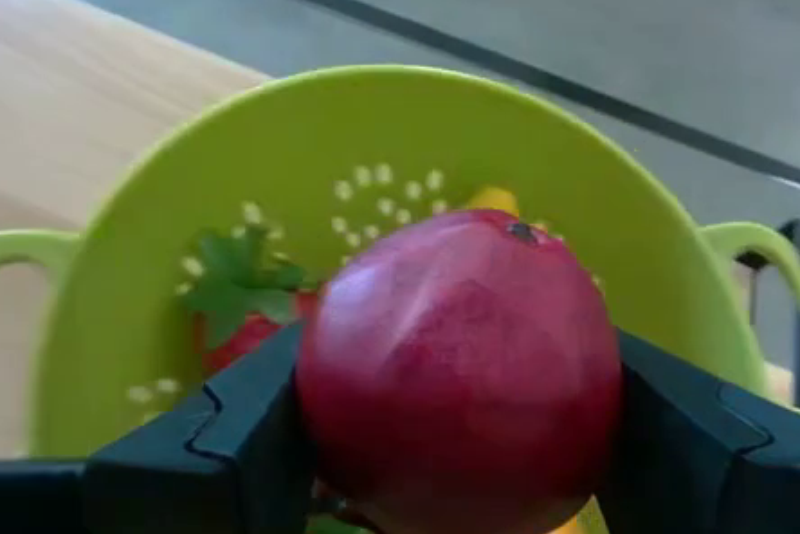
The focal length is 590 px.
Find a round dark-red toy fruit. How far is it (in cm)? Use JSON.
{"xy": [458, 368], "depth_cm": 7.0}
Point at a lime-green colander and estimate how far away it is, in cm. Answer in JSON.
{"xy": [350, 148], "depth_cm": 16.5}
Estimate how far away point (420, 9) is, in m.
1.741
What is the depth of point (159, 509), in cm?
4.6
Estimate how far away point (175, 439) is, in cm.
6.3
